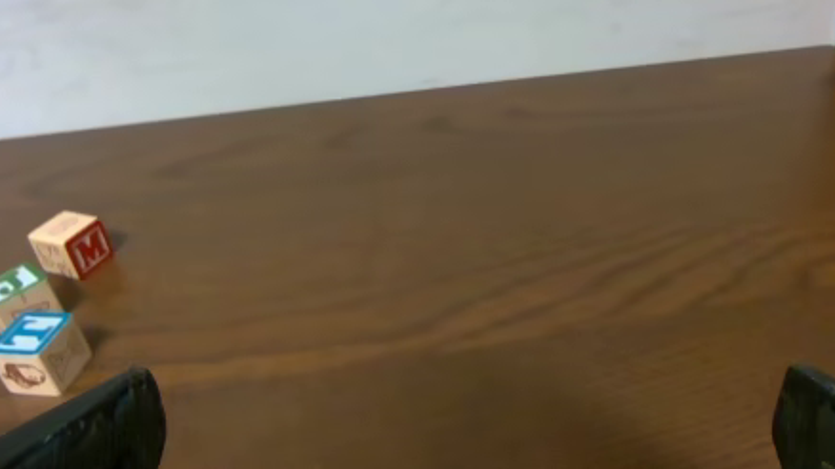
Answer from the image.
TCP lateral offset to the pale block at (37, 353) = 20.8 cm left.
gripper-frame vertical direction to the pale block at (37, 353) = Down.
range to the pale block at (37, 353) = 30.2 cm.
